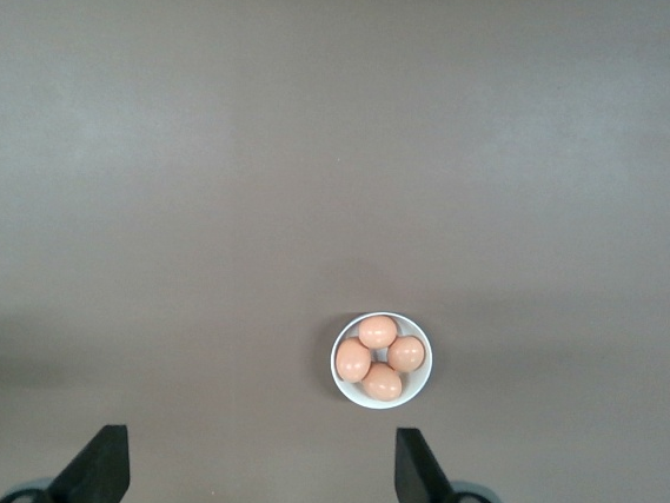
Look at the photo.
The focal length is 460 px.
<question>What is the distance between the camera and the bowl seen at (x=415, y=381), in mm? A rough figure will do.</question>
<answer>546 mm.</answer>
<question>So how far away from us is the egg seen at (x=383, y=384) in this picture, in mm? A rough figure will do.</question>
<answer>530 mm.</answer>
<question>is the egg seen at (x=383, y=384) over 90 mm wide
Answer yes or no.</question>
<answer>No.</answer>
